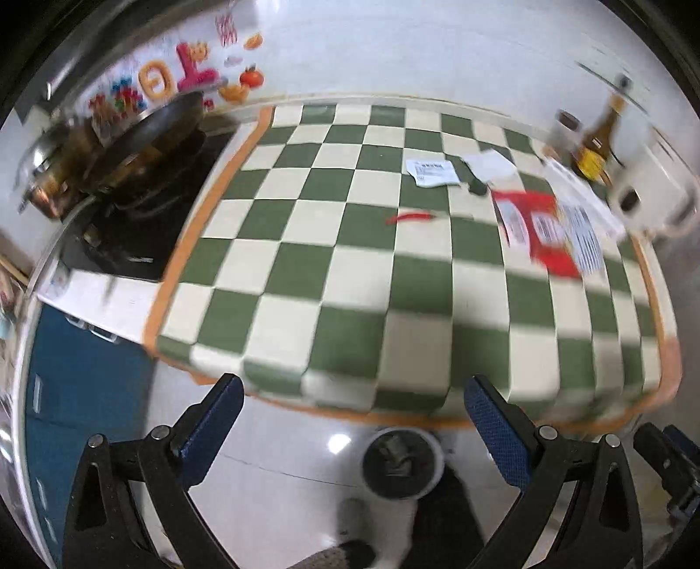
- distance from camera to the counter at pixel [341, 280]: 314 millimeters
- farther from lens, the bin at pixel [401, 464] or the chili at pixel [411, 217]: the bin
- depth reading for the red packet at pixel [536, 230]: 331 millimeters
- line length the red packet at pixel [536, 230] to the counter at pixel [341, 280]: 306 millimeters
